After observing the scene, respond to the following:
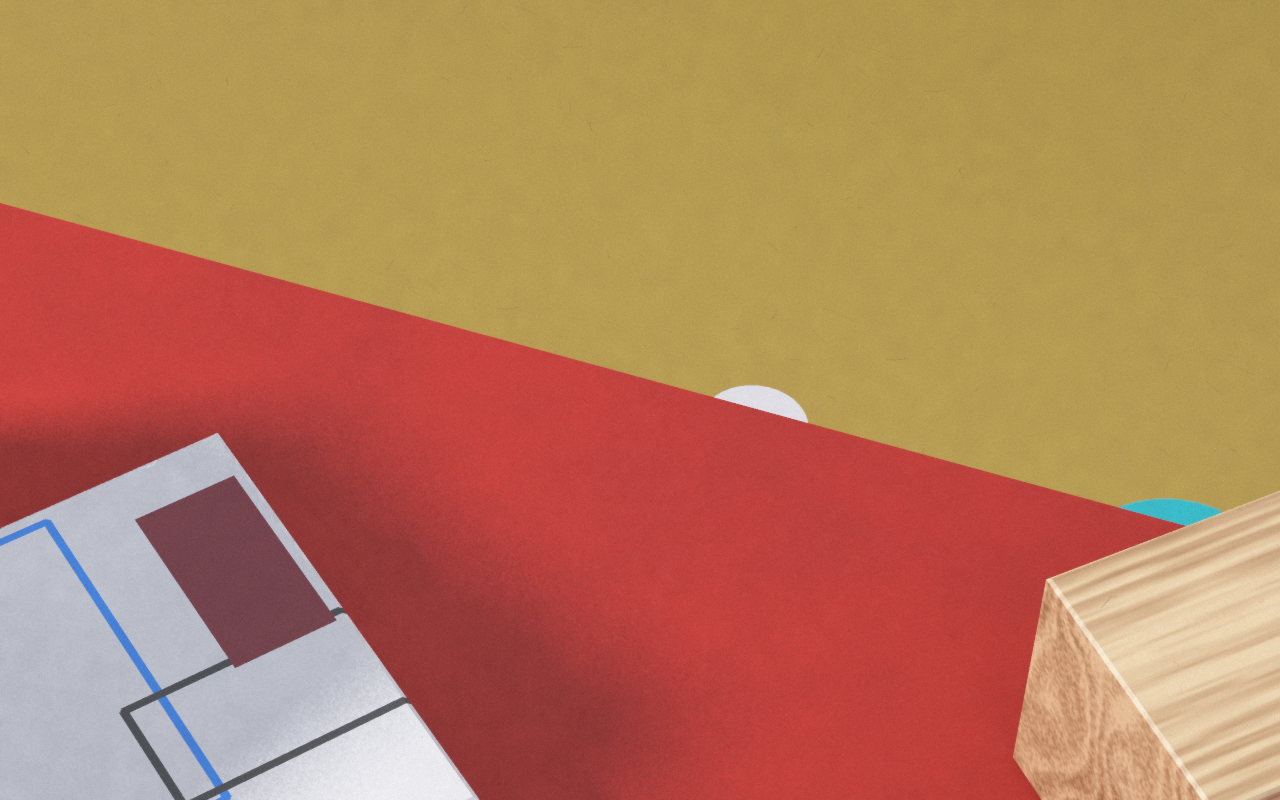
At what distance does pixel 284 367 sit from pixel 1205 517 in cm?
35.3

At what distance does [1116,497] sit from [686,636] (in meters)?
1.36

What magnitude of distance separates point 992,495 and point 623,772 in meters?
0.09

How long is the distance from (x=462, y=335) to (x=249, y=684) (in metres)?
0.11

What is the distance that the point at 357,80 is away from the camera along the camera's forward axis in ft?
6.86

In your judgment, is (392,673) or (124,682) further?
(392,673)

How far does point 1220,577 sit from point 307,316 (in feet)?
0.59

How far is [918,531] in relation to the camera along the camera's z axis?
1.814 feet

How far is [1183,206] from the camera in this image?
2032mm

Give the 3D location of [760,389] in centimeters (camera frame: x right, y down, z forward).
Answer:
(3.3, -0.3, 89.1)

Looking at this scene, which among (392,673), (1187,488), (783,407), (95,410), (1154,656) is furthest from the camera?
(1187,488)

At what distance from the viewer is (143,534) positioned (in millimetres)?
513

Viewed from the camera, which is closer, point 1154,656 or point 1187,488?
point 1154,656

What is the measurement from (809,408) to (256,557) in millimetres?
1413

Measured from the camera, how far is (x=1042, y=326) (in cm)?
196.2

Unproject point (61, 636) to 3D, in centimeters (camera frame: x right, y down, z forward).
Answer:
(-8.9, 3.6, 49.9)

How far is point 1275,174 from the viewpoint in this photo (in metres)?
2.05

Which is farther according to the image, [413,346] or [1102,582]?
[413,346]

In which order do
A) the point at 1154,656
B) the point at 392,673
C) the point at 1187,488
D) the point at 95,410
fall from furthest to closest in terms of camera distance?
the point at 1187,488 → the point at 95,410 → the point at 392,673 → the point at 1154,656

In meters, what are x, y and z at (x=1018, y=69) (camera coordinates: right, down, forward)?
(0.247, -0.216, 2.113)

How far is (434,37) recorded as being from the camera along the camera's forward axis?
83.49 inches

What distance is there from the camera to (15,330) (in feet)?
1.90

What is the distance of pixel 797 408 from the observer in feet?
2.91
